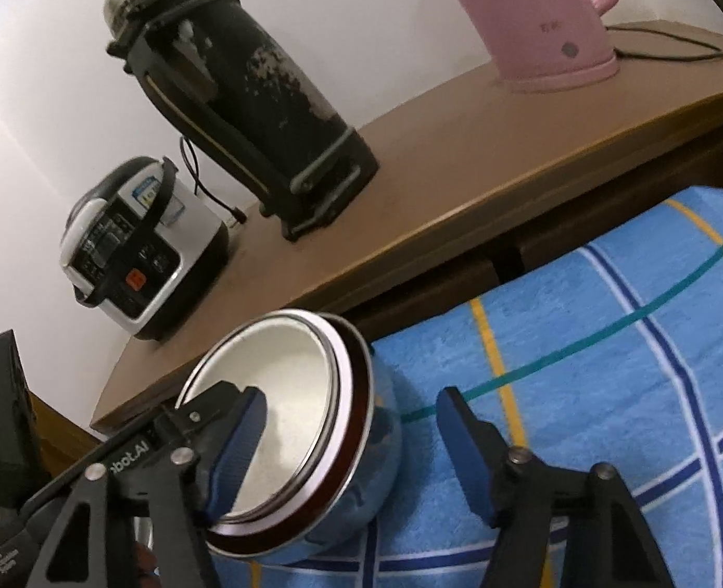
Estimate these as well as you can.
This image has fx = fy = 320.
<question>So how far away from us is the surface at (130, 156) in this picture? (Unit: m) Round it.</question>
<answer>Around 0.49m.</answer>
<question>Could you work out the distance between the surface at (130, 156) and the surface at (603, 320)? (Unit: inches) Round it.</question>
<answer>They're about 30in apart.</answer>
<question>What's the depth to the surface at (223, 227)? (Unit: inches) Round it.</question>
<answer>I'd say 16in.</answer>
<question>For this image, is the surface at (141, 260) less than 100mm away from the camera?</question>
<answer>No</answer>
